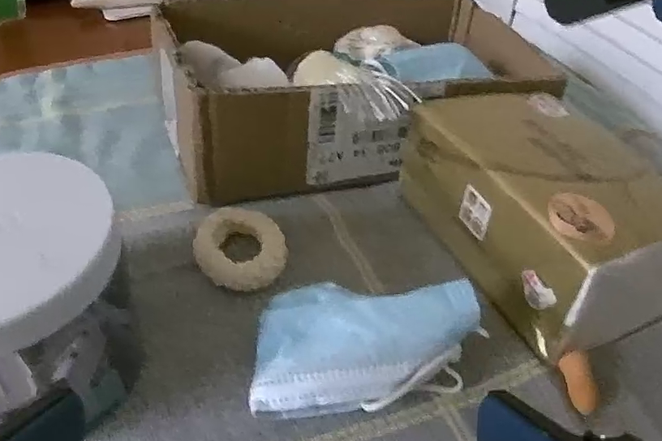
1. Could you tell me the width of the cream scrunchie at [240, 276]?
I'd say 4 cm.
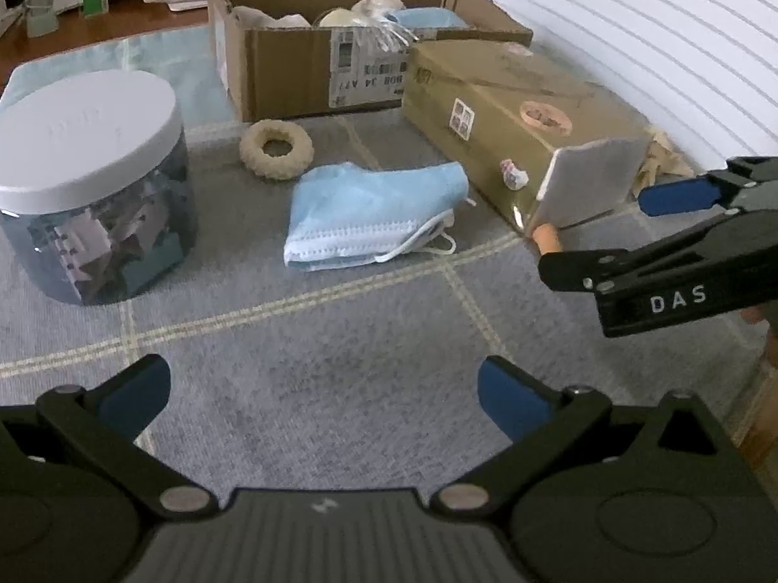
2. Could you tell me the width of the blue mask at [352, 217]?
I'd say 4 cm.
